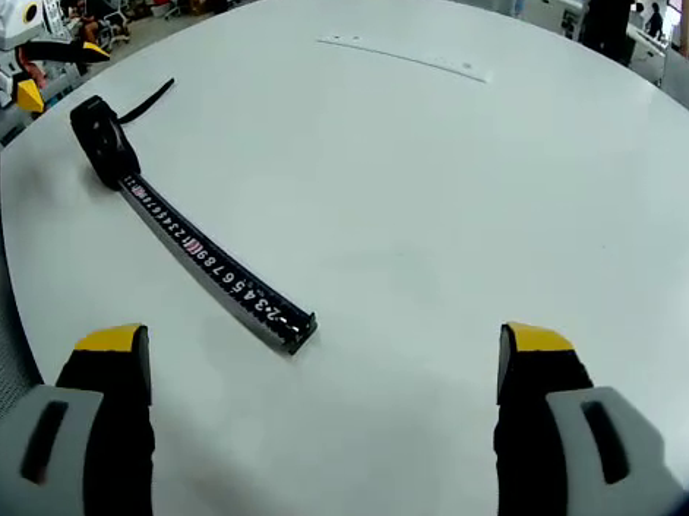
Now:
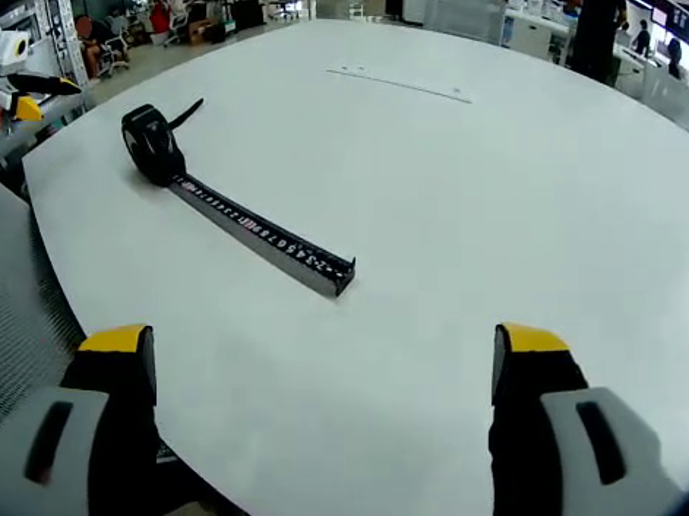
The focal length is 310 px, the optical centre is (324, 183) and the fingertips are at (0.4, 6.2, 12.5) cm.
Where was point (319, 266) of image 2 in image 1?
[271, 315]
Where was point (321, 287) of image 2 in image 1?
[275, 342]
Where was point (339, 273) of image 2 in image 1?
[296, 327]
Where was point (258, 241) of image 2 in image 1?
[201, 273]
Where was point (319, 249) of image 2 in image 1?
[272, 291]
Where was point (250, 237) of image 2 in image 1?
[193, 266]
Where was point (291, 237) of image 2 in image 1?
[241, 270]
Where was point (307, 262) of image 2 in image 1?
[257, 308]
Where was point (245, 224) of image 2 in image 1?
[189, 247]
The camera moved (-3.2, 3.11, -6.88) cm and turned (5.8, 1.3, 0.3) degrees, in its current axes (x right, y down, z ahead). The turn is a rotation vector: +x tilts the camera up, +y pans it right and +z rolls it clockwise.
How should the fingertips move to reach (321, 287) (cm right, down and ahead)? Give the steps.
In image 1: (275, 342)
Lens distortion: too large to triangulate
Depth by eye: about 22.6 cm
Right of the camera: about -0.3 cm
Down from the camera: about 7.9 cm
From the fingertips = (right, down, depth) - fingertips = (-0.3, 7.9, 22.6) - (0.4, 6.2, 12.5) = (-0.7, 1.7, 10.1) cm
If I closed now, would that point be between the fingertips? no
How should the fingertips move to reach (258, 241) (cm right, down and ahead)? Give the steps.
In image 1: (201, 273)
Lens distortion: too large to triangulate
Depth by eye: about 25.5 cm
Right of the camera: about -5.6 cm
Down from the camera: about 4.9 cm
From the fingertips = (right, down, depth) - fingertips = (-5.6, 4.9, 25.5) - (0.4, 6.2, 12.5) = (-6.0, -1.3, 13.0) cm
If I closed now, would that point be between the fingertips? no
